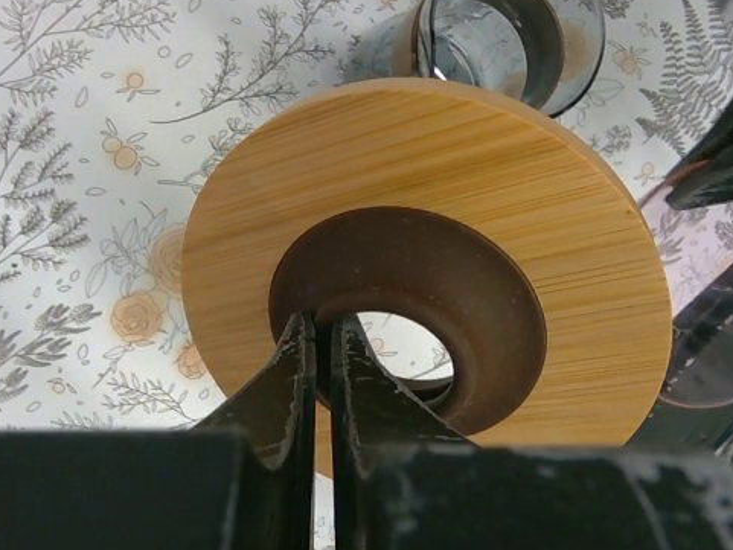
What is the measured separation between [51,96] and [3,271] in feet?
0.32

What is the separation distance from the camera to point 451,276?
131 mm

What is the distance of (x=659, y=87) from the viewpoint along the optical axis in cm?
38.5

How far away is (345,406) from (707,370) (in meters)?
0.40

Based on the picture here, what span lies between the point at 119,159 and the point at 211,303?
0.20 m

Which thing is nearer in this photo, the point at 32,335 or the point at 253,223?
the point at 253,223

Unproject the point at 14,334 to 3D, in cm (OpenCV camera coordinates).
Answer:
(-19.0, 3.2, 31.2)

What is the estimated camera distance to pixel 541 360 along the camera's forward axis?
14.0cm

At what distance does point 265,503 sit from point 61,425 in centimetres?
32.7

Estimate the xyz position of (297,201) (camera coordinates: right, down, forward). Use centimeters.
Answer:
(-1.6, -1.7, 13.5)

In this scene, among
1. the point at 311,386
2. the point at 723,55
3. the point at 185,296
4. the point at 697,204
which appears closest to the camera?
the point at 311,386

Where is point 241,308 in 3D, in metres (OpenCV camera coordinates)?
(-0.033, 0.009, 0.155)

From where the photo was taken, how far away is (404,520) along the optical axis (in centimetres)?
3.3

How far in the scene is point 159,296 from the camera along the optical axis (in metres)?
0.33

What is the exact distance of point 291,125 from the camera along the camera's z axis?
0.12 meters

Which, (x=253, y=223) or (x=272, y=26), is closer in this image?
(x=253, y=223)

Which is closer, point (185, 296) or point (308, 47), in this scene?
point (185, 296)

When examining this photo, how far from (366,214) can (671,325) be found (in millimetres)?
70

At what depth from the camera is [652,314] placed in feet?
0.43

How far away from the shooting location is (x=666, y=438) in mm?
406

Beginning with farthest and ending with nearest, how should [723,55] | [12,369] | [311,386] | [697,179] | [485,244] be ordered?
[723,55]
[12,369]
[697,179]
[485,244]
[311,386]

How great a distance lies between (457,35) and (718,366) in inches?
10.91

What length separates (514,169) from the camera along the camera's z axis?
121mm
